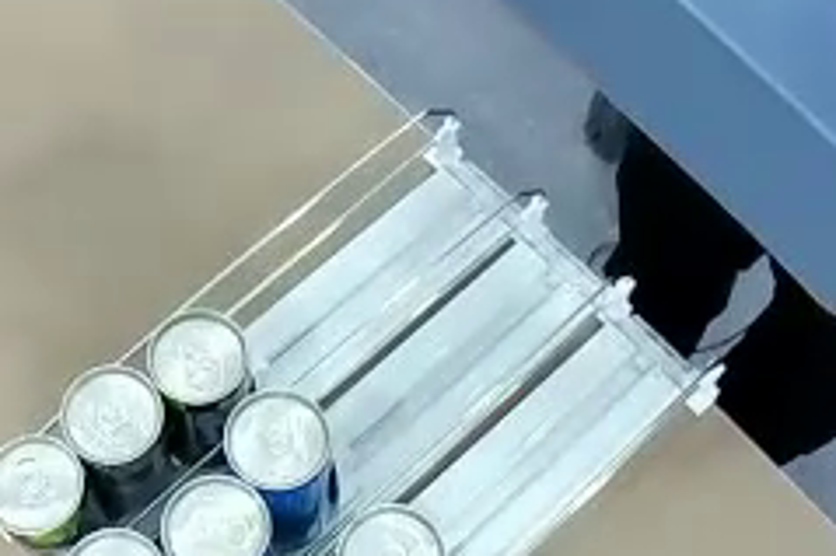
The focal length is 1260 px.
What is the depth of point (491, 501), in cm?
73.3
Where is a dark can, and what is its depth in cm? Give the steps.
Position in the image: (278, 431)
Opposite edges: (250, 485), (328, 439)
Size in pixels = √((328 - 250)² + (485 - 439)²) = 91 px
Actual size ≈ 4.4 cm
Depth = focal length · actual size / size in pixels = 1260 · 4.4 / 91 = 60.9 cm
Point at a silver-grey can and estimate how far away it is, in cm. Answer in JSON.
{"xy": [386, 554], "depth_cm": 58.6}
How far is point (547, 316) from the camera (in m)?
0.772
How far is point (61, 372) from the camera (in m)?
0.765
